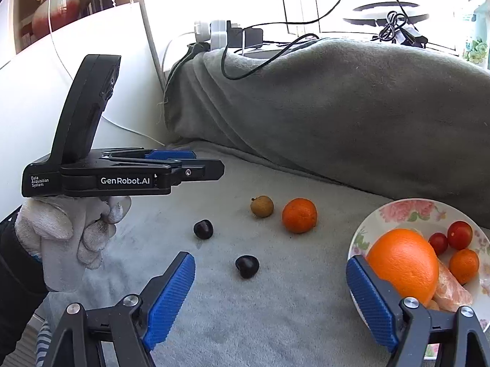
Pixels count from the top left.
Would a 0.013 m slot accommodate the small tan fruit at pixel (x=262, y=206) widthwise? No.
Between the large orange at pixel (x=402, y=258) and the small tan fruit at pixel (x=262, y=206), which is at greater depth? small tan fruit
